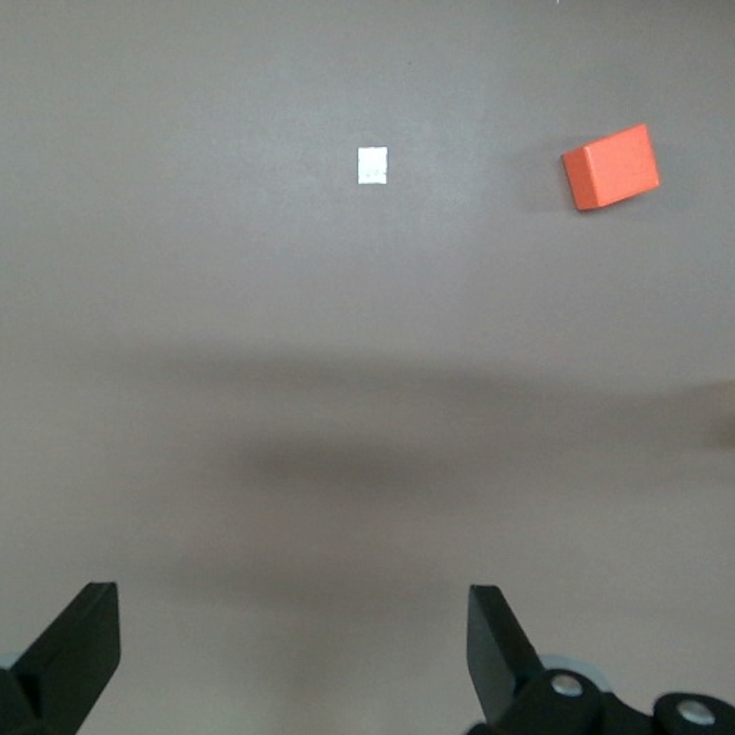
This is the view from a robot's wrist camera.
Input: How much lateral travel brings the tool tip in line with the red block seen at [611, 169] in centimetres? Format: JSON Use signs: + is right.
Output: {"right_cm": 22.7}
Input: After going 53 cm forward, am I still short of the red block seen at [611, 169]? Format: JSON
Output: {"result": false}
